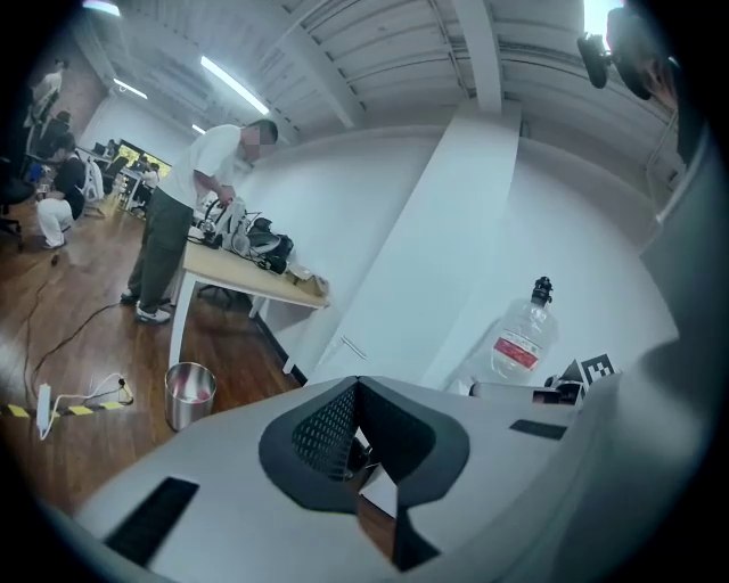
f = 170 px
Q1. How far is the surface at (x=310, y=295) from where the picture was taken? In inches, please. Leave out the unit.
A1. 51.0

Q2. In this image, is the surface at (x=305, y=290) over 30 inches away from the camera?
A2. Yes

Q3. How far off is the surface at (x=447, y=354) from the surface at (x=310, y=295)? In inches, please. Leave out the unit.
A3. 40.4

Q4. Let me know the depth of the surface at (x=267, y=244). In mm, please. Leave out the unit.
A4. 1505

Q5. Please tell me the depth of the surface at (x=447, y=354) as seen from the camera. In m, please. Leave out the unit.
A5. 0.895

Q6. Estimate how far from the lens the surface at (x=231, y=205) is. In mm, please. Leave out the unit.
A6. 1002

